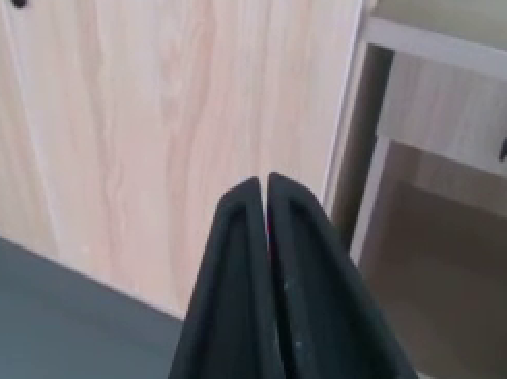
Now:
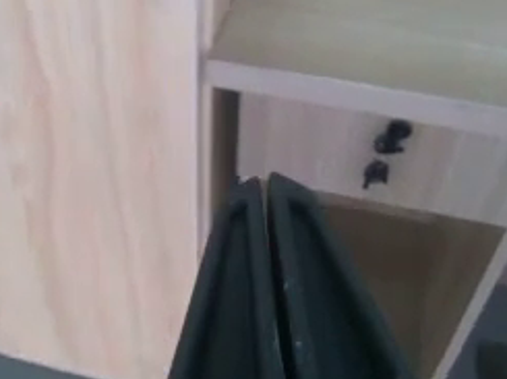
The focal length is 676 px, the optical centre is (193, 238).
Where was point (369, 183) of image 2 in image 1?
[505, 156]
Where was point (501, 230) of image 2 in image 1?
out of view
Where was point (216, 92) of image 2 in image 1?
[371, 48]
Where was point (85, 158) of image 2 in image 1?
[235, 101]
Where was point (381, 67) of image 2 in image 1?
out of view
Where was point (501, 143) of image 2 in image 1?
out of view
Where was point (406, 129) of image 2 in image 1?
out of view
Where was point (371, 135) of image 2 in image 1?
out of view
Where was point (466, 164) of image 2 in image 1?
out of view
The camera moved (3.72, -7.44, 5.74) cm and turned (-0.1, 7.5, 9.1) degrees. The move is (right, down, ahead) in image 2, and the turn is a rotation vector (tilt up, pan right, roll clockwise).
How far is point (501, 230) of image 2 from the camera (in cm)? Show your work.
Same point in image 1: out of view, so can't triangulate
Depth by eye ≈ 72.2 cm
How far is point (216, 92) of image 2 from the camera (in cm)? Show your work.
Same point in image 1: (371, 48)
Lens distortion: small
Without the rotation = (371, 48) rotated by (0.1, -7.5, -9.1) degrees = (248, 33)
Disparity in y = 33 − 92 = -59 px
Pixels from centre = 33 − 238 = -205 px
Depth = (focal length × move down − pixels from centre × move ahead) / disparity = (676 × (-7.44) − (-205) × 5.74) / (-59) = (-5029.44 − (-1176.7)) / (-59) = -3852.74 / (-59) = 65.3 cm
